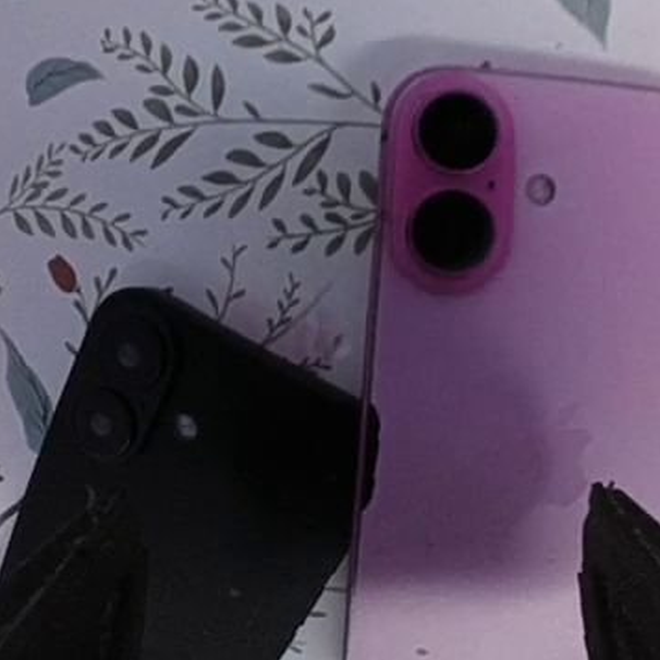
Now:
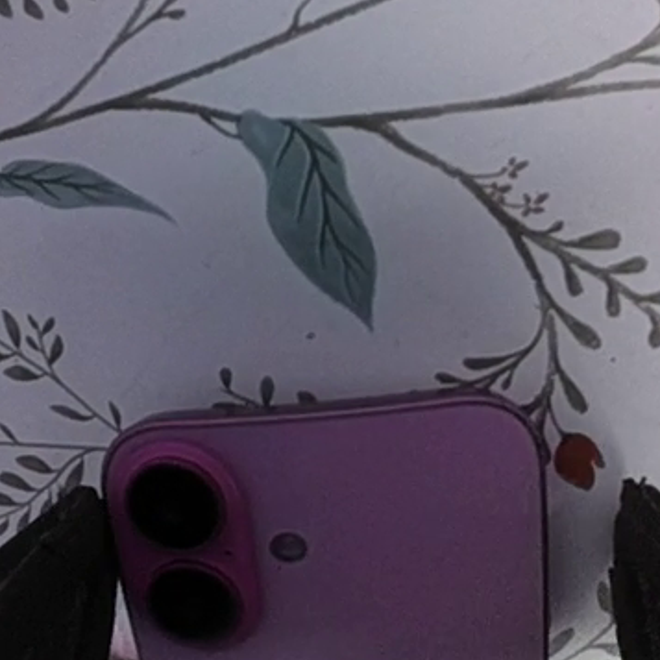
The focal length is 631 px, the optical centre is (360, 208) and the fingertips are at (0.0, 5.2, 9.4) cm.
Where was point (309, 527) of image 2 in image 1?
[560, 174]
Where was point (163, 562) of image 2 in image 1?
[435, 183]
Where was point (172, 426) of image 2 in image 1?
[463, 68]
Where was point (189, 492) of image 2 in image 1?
[474, 121]
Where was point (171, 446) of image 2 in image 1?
[463, 81]
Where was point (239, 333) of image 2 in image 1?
[501, 36]
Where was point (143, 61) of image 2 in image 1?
out of view
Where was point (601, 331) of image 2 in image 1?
out of view
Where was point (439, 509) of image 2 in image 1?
[659, 177]
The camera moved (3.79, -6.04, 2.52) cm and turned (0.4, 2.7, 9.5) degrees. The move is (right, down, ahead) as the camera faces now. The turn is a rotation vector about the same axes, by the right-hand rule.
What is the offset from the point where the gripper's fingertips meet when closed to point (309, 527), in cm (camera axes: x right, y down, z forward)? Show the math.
Match in image 1: (560, 174)
Lens distortion: too large to triangulate
Estimated depth: about 9.0 cm
Right of the camera: about -0.8 cm
Down from the camera: about 5.0 cm
From the fingertips = (right, down, depth) - fingertips = (-0.8, 5.0, 9.0) - (0.0, 5.2, 9.4) = (-0.8, -0.2, -0.4) cm
If I closed now, would that point be between the fingertips? yes
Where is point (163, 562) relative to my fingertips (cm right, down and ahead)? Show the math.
Match in image 1: (435, 183)
Lens distortion: too large to triangulate
Estimated depth: about 8.8 cm
Right of the camera: about -3.2 cm
Down from the camera: about 5.7 cm
From the fingertips = (right, down, depth) - fingertips = (-3.2, 5.7, 8.8) - (0.0, 5.2, 9.4) = (-3.2, 0.5, -0.6) cm
If I closed now, would that point be between the fingertips? maybe
